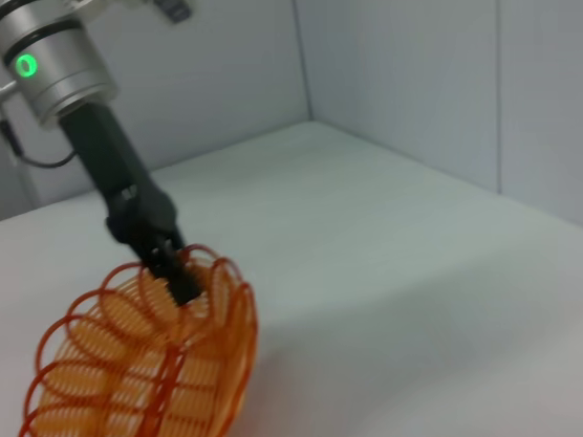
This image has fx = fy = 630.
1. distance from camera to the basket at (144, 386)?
42.1 centimeters
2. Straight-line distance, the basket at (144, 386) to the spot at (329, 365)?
12.7 centimeters
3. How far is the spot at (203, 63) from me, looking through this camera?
87.6 centimeters
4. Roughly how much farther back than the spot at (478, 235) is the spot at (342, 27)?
22.1 centimeters
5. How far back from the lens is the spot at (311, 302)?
52.5 centimeters
